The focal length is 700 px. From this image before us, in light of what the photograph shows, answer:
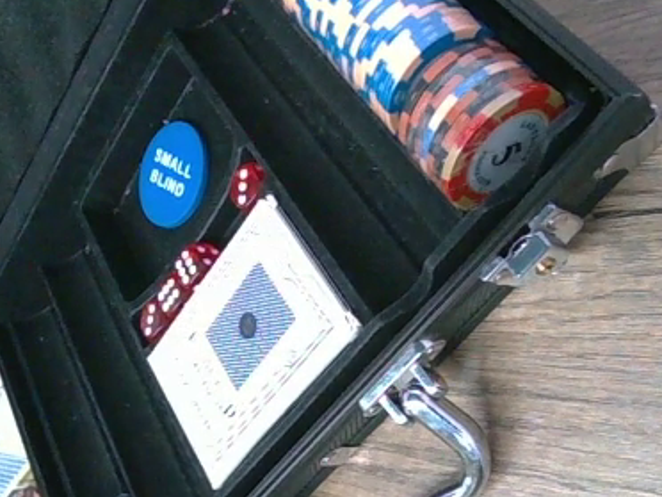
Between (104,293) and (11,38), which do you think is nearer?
(11,38)

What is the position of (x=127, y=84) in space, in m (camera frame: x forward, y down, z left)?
(0.317, -0.072, 0.091)

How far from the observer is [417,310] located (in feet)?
0.655

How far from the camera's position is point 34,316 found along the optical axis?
379mm

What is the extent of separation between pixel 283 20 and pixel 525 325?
0.155m

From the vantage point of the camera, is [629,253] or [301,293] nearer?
[629,253]

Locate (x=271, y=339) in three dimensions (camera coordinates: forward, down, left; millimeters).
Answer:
(241, 32, 21)

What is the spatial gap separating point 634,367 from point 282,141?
5.94 inches

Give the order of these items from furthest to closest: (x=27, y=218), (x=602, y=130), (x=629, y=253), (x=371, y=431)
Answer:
(x=27, y=218) → (x=371, y=431) → (x=629, y=253) → (x=602, y=130)

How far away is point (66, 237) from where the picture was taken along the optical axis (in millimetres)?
358

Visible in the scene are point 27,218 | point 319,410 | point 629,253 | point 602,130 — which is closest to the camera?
point 602,130

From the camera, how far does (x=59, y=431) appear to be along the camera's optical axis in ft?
1.118

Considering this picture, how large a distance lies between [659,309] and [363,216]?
102 mm

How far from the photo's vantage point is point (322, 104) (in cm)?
26.8

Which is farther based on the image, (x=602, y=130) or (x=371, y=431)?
(x=371, y=431)

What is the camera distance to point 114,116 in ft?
1.069

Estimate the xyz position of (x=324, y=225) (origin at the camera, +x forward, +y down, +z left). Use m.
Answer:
(0.245, -0.008, 0.002)

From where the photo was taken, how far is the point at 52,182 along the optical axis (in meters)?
0.335

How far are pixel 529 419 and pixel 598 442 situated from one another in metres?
0.022

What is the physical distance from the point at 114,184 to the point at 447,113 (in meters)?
0.209

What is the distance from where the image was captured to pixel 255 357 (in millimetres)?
245

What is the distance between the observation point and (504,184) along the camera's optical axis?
0.184 metres
